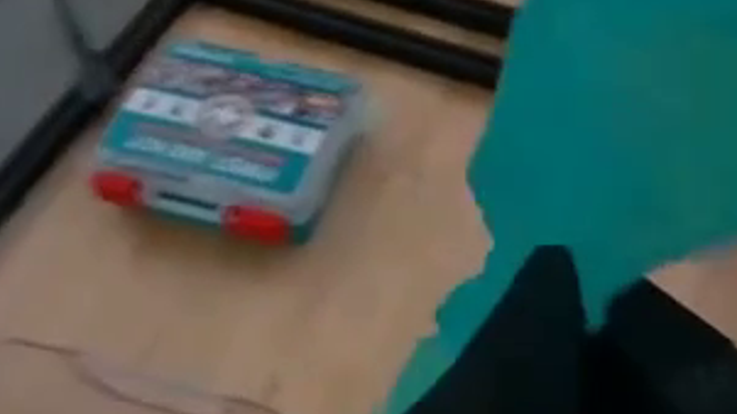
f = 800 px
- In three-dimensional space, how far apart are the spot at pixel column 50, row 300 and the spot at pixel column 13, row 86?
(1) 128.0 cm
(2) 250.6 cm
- 1
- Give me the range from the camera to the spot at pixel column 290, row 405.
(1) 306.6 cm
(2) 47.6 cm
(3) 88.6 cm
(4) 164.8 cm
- 2
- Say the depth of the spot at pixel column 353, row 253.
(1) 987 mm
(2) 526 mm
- 2
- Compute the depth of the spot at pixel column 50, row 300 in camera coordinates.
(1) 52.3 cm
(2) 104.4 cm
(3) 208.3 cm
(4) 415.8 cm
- 1
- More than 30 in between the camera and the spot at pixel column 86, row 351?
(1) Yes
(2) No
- 2
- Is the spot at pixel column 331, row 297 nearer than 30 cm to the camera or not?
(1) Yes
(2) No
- 2
